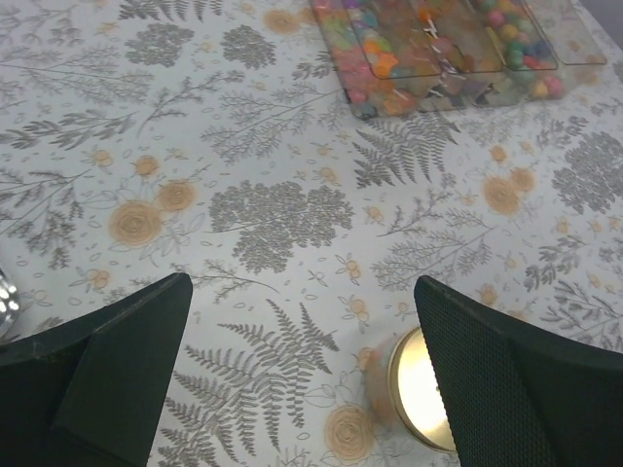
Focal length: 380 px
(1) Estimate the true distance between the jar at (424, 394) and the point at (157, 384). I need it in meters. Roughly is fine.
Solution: 0.18 meters
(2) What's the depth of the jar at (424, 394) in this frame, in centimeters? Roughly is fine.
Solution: 24 centimeters
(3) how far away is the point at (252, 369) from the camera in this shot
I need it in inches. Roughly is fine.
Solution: 11 inches
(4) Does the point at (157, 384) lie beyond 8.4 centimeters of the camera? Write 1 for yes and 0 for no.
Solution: 1
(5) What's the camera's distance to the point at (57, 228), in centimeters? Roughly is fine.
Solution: 30 centimeters
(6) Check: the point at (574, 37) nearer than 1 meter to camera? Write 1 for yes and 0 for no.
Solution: 1
